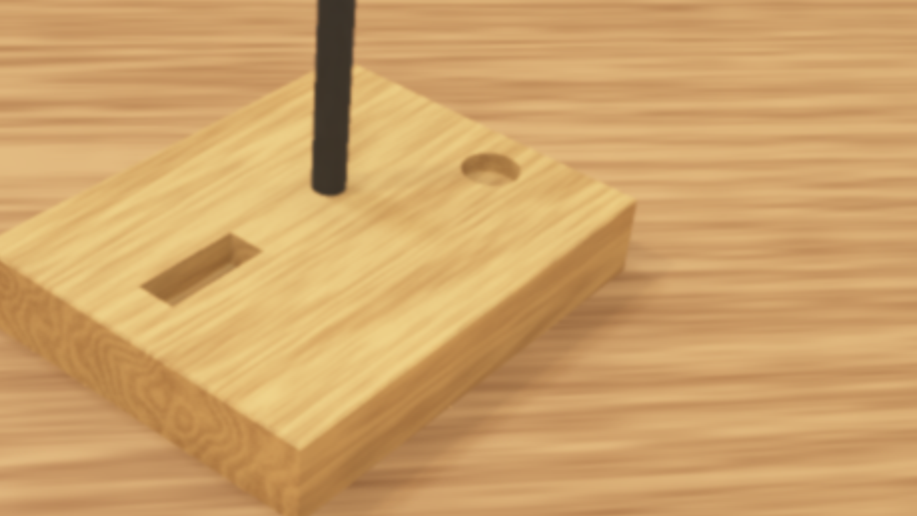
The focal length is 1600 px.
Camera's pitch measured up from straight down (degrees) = 54
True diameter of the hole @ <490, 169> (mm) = 12
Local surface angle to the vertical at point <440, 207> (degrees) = 90
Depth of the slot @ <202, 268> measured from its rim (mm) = 7
